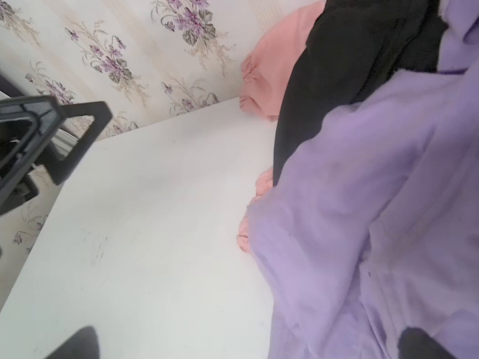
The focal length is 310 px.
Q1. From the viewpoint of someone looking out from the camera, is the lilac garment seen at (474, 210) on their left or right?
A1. Right

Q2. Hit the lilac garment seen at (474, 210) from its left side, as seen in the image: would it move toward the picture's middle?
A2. No

